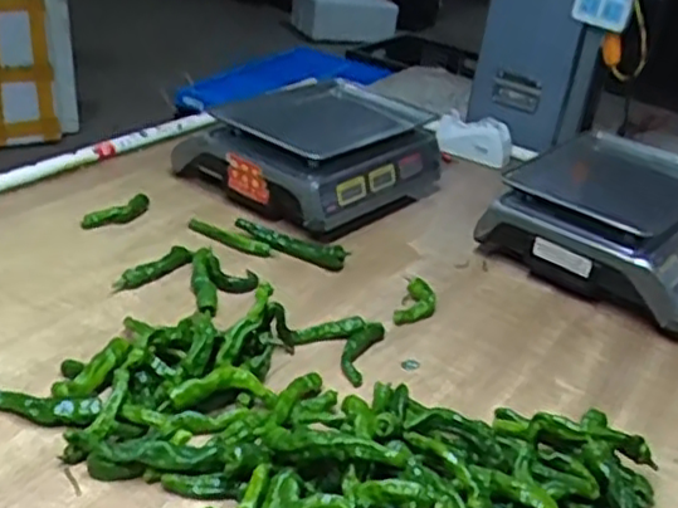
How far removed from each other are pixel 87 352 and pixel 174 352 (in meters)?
0.102

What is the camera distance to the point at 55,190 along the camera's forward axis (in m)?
1.301

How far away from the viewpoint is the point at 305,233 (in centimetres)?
119.6

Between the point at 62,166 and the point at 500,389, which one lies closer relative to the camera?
the point at 500,389

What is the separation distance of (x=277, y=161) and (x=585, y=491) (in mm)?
684

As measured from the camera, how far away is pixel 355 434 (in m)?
0.715

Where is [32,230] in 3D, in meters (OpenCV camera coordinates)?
(-0.445, -0.034, 1.171)

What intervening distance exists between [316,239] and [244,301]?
8.29 inches

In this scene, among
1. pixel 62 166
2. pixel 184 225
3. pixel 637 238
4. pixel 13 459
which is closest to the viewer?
pixel 13 459

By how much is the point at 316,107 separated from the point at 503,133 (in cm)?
42.4

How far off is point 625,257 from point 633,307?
0.073m

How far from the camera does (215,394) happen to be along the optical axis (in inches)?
32.34

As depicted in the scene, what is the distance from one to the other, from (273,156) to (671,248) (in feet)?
1.950

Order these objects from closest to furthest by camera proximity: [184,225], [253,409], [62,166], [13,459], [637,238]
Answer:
[13,459]
[253,409]
[637,238]
[184,225]
[62,166]

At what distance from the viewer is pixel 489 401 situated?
36.65 inches

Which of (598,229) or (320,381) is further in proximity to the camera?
(598,229)

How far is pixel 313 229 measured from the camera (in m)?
1.191

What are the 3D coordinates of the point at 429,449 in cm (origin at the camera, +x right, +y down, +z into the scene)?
(8.5, 18.3, 74.7)

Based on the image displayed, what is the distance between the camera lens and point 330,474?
0.709m

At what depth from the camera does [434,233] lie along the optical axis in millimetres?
1297

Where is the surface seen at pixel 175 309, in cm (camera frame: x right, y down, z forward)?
(-21.0, 7.2, 103.4)

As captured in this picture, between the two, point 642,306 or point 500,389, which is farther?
point 642,306

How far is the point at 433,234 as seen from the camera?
1293mm
